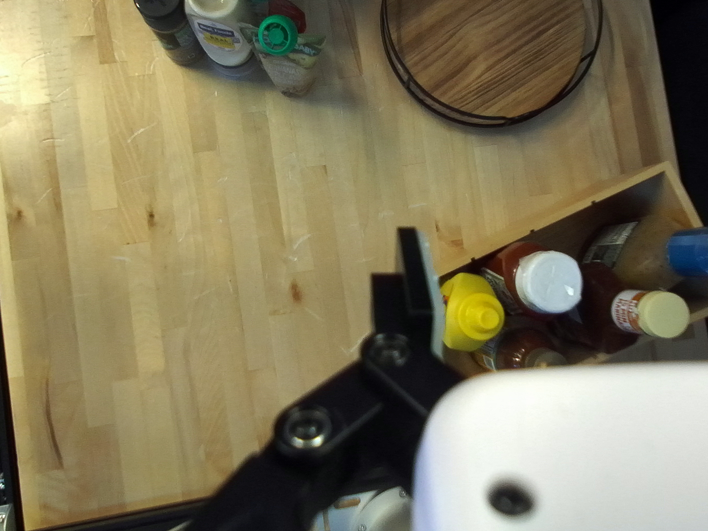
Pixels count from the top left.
(1) Between the claim that the white bottle @ (219, 8) is further left than the printed label @ (626, 300) and the claim that the printed label @ (626, 300) is further left than the white bottle @ (219, 8), which is mistaken, the second claim or the first claim?
Solution: The second claim
(2) To slide the printed label @ (626, 300) away from the green cap @ (278, 30), which way do I push it, left or right, from the camera's view?
Solution: Right
(3) Which way does the round wooden tray @ (484, 26) travel if it's shoved outward, away from the photo's middle, right or left?
Solution: Right
